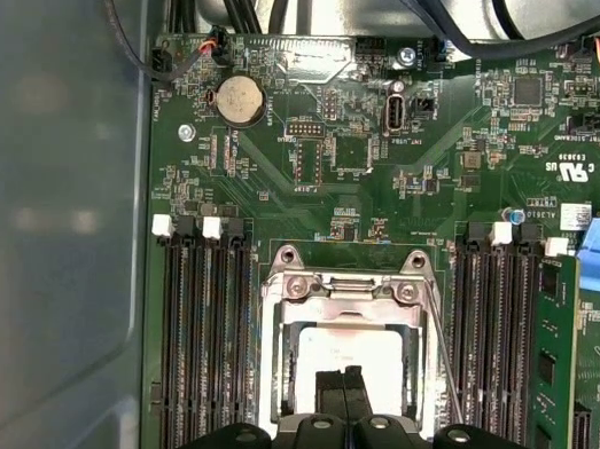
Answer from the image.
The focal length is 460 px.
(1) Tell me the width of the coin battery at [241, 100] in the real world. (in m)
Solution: 0.021 meters
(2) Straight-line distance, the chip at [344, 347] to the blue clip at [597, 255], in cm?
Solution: 11.2 centimeters
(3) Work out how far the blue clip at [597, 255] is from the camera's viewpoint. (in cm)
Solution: 18.8 centimeters
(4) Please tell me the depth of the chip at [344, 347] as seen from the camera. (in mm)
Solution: 188 millimeters
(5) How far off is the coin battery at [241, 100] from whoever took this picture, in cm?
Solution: 19.2 centimeters
